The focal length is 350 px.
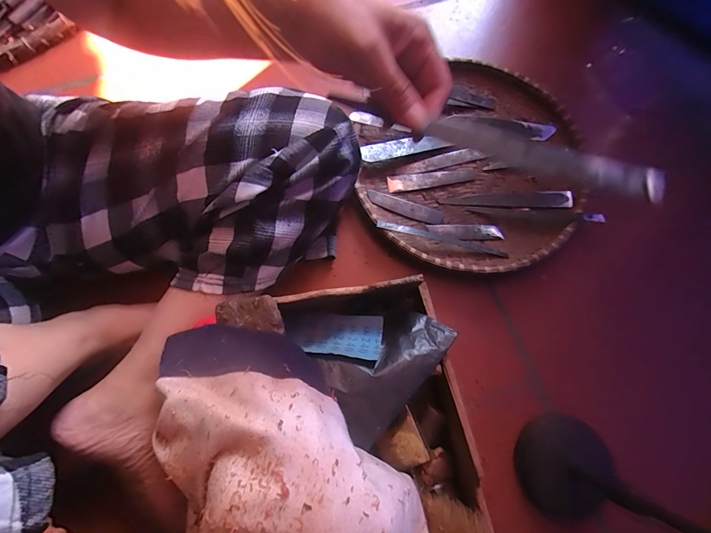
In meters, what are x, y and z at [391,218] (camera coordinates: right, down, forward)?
(0.051, -0.068, 0.490)

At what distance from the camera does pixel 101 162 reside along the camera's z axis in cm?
35.7

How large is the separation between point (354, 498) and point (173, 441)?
0.490ft

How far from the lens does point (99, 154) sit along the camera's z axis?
0.357 m

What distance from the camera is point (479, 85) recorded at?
1.713 ft

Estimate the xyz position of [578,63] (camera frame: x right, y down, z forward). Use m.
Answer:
(0.435, -0.397, 0.681)

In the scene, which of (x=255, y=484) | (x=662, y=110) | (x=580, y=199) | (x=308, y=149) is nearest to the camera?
(x=255, y=484)

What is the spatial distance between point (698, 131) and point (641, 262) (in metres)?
0.355

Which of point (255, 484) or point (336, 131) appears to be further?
point (336, 131)

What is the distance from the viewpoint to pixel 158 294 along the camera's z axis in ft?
1.521

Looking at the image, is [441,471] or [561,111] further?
[561,111]

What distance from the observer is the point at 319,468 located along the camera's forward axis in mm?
232

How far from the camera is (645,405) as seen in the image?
1.809ft

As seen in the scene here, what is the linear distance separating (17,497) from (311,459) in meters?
0.147

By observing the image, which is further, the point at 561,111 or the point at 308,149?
the point at 561,111

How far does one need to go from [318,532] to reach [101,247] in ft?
1.163

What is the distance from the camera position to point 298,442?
23.9 cm

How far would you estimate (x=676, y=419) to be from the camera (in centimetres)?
54.0

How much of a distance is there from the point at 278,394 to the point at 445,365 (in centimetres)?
17.7

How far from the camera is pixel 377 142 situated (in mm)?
501

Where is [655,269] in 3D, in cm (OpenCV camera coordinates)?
(45.0, 0.4, 52.4)

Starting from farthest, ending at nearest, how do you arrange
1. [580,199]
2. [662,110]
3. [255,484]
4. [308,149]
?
1. [662,110]
2. [580,199]
3. [308,149]
4. [255,484]

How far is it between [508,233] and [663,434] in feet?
1.342
